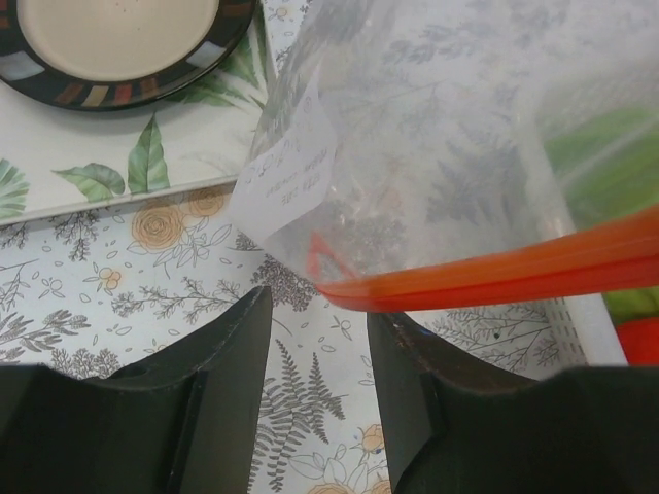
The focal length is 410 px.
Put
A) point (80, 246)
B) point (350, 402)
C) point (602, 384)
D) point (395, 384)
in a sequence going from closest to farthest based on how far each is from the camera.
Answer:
point (602, 384) → point (395, 384) → point (350, 402) → point (80, 246)

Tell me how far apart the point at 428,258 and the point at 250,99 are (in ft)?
0.618

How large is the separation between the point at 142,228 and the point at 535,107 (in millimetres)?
272

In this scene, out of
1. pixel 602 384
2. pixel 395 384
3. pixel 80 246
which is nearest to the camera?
pixel 602 384

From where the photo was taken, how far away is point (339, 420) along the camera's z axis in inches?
10.95

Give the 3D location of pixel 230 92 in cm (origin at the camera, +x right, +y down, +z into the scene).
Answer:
(-7.3, -12.8, 32.3)

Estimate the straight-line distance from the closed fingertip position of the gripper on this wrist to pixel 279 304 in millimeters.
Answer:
149

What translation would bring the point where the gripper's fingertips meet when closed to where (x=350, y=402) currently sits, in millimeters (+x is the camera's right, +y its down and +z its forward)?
(22, 88, 131)

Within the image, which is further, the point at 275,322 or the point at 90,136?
the point at 90,136

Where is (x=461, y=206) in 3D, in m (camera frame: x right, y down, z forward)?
(0.108, -0.034, 0.311)

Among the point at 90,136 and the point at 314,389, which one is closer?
the point at 314,389

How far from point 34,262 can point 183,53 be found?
19.6 centimetres

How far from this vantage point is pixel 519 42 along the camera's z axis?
342 millimetres

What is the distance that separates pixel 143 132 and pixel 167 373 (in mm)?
288

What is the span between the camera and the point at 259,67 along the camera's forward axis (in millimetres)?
328

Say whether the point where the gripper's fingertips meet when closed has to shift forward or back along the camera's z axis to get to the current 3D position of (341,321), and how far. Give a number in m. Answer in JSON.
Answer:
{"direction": "forward", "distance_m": 0.143}

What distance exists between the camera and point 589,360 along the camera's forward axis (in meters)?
0.189

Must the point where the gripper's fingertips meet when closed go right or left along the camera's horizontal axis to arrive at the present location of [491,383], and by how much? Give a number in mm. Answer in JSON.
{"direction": "right", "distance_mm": 30}

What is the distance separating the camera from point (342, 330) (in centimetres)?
29.1

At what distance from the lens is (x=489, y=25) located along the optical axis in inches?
13.60

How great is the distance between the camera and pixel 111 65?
0.310 metres

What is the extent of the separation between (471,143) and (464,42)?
9.4cm

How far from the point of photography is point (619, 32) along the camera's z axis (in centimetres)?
34.5

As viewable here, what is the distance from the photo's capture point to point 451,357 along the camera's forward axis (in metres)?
0.086

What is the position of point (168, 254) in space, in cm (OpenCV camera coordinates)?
(-11.4, 0.3, 30.1)

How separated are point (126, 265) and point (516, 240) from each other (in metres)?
0.293
